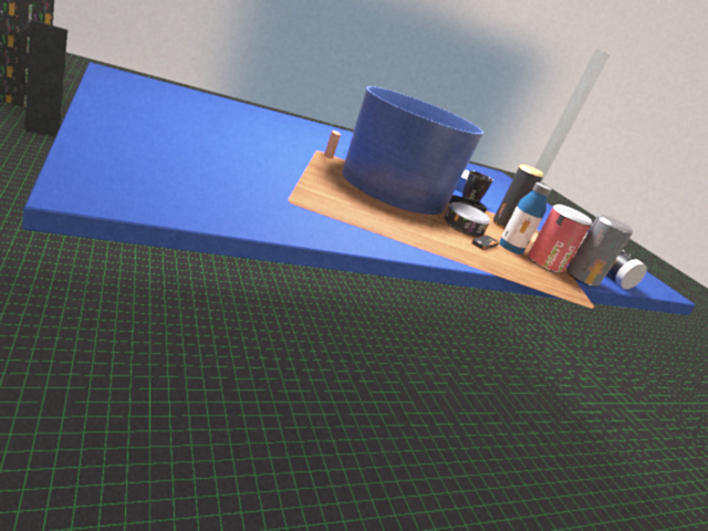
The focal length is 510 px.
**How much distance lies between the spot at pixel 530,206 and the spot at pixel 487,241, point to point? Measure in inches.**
3.9

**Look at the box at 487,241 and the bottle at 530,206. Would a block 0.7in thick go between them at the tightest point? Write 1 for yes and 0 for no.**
0

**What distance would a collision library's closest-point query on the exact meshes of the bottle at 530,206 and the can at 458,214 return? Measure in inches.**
1.3

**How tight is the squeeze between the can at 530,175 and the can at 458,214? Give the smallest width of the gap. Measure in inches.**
3.2

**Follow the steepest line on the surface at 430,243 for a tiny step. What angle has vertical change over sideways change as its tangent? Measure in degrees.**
0

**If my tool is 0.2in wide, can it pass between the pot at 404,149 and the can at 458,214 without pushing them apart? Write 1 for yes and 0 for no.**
1

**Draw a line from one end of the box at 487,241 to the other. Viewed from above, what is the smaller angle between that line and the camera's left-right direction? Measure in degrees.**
51

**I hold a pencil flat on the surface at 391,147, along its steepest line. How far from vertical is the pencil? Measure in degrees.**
2

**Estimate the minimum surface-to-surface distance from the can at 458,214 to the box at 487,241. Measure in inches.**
0.3

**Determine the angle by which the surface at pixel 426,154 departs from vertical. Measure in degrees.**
2

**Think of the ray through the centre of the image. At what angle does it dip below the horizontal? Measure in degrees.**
25

